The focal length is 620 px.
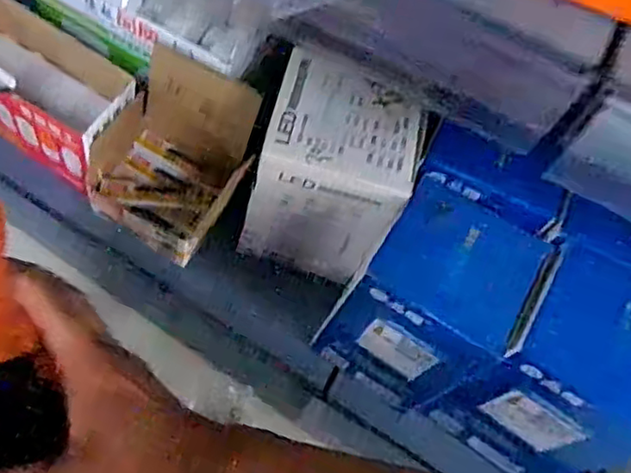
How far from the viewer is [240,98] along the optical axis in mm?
593

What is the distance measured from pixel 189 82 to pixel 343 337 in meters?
0.292

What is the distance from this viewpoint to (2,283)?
10.46 inches

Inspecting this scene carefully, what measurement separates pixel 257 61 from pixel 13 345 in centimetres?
38.9

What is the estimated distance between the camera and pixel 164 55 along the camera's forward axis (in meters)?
0.590

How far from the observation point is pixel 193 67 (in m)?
0.588

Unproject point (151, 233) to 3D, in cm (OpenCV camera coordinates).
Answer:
(-17.8, -0.1, 65.2)

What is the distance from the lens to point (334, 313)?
24.94 inches

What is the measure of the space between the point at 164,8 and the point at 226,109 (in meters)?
0.118

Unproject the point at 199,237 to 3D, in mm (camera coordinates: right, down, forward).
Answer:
(-119, 1, 622)

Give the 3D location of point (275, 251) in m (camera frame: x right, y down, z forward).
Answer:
(-0.041, 0.013, 0.605)

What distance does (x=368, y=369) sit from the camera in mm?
640

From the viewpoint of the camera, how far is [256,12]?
55.9 cm

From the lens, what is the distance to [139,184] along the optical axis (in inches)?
25.37

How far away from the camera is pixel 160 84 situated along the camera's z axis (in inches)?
24.15
